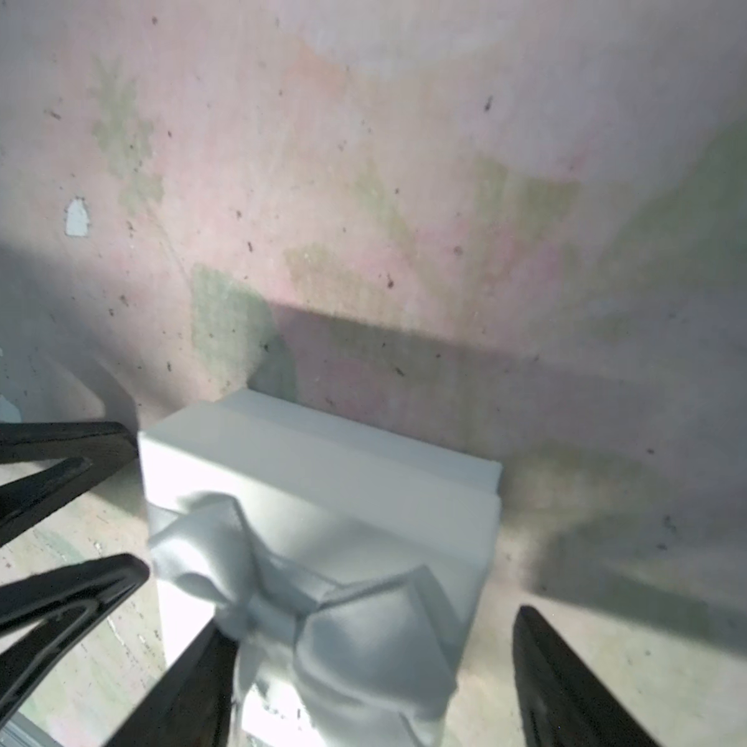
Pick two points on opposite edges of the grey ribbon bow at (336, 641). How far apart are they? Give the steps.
True span ~ 6.2 cm
Edge pixels: (160, 578), (455, 684)
Span in the image = sqrt((455 - 160)**2 + (684 - 578)**2) = 313 px
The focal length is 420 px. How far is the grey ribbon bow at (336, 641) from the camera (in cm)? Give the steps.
Depth = focal length * true span / span in the image = 420 * 6.2 / 313 = 8.3 cm
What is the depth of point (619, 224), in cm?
7.7
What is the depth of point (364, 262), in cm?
9.7
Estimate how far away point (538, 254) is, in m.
0.083
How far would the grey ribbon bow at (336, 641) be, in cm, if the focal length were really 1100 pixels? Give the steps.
Depth = focal length * true span / span in the image = 1100 * 6.2 / 313 = 21.8 cm
